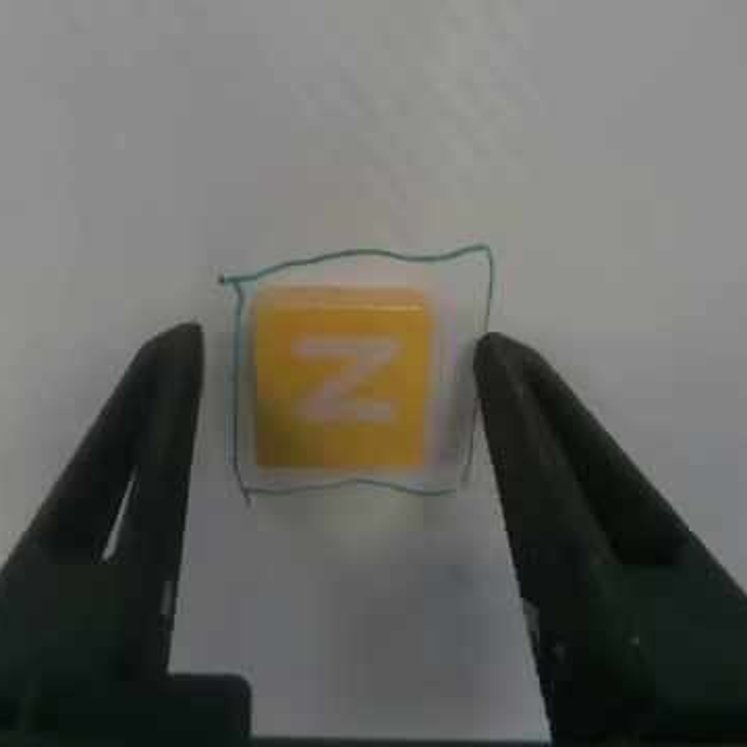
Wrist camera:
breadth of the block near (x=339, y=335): 3.1 cm
